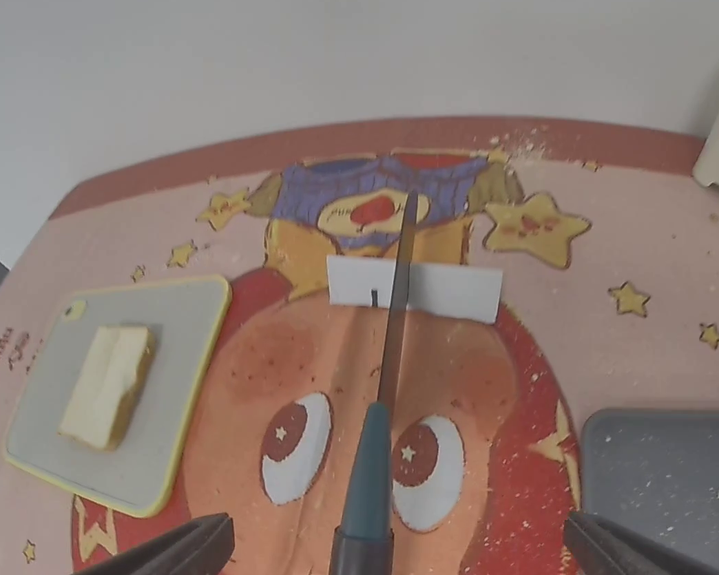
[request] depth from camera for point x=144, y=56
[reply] 41.6 centimeters
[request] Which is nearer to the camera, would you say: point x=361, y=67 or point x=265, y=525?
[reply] Point x=265, y=525
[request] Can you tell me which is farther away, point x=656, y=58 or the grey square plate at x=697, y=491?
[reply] Point x=656, y=58
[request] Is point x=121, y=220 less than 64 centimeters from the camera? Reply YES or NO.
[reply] YES
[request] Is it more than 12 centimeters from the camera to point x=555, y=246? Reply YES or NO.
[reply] YES
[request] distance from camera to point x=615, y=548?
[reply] 5.6 centimeters
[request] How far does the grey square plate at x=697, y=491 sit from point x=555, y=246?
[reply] 19.3 centimeters
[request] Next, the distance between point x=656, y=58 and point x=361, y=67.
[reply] 31.8 centimeters
